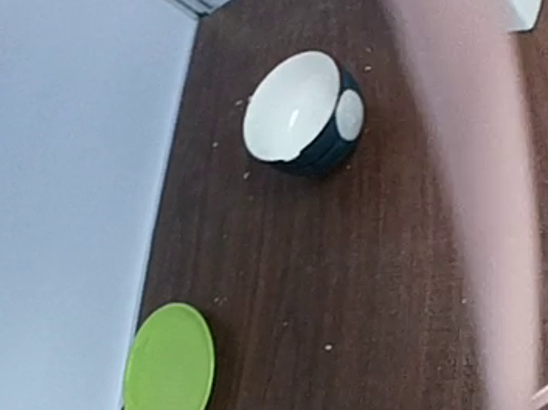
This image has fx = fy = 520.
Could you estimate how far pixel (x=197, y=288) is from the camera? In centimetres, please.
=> Roughly 54.9 cm from the viewpoint.
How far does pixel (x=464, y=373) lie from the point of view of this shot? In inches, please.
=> Approximately 12.7 in.
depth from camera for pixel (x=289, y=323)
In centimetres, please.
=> Somewhere near 44.3 cm.
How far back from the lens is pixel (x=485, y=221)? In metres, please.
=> Roughly 0.356 m from the viewpoint.
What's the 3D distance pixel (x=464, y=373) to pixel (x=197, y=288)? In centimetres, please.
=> Somewhere around 31.0 cm.
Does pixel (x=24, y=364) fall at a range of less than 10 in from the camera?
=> No
